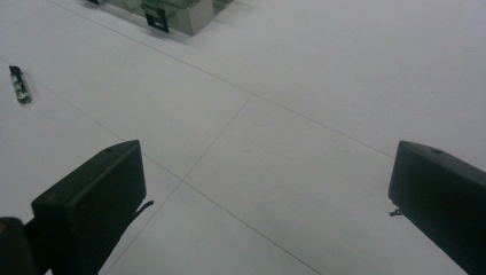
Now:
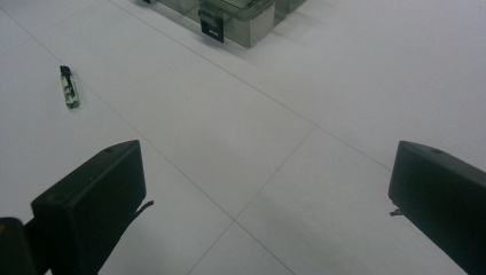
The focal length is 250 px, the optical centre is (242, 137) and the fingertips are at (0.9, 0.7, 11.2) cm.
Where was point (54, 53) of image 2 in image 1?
[3, 55]
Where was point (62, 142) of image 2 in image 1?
[16, 135]
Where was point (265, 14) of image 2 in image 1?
[203, 3]
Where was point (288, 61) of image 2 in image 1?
[228, 43]
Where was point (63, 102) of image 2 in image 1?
[14, 98]
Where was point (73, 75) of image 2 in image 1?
[23, 74]
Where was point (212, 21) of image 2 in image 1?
[154, 12]
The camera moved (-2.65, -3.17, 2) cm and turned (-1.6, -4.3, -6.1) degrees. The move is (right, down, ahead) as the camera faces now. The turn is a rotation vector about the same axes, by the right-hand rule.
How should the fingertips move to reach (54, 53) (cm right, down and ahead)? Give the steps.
Same point in image 1: (3, 55)
Lens distortion: small
Without the rotation = (3, 55) rotated by (1.6, 4.3, 6.1) degrees = (44, 30)
Disparity in y = 30 - 53 = -23 px
Pixels from centre = 30 - 137 = -107 px
Depth = (focal length × move down - pixels from centre × move ahead) / disparity = (250 × (-3.17) - (-107) × 2) / (-23) = (-792.5 - (-214)) / (-23) = -578.5 / (-23) = 25.2 cm
Right of the camera ≈ -19.2 cm
Down from the camera ≈ -8.5 cm
Offset = (right, down, depth) - fingertips = (-19.2, -8.5, 25.2) - (0.9, 0.7, 11.2) = (-20.1, -9.2, 14.0) cm
Would the fingertips close on that exact spot? no
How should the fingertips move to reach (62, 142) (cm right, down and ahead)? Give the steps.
Same point in image 1: (16, 135)
Lens distortion: small
Without the rotation = (16, 135) rotated by (1.6, 4.3, 6.1) degrees = (49, 107)
Disparity in y = 107 - 142 = -35 px
Pixels from centre = 107 - 137 = -30 px
Depth = (focal length × move down - pixels from centre × move ahead) / disparity = (250 × (-3.17) - (-30) × 2) / (-35) = (-792.5 - (-60)) / (-35) = -732.5 / (-35) = 20.9 cm
Right of the camera ≈ -15.2 cm
Down from the camera ≈ 0.5 cm
Offset = (right, down, depth) - fingertips = (-15.2, 0.5, 20.9) - (0.9, 0.7, 11.2) = (-16.1, -0.2, 9.7) cm
Would the fingertips close on that exact spot? no
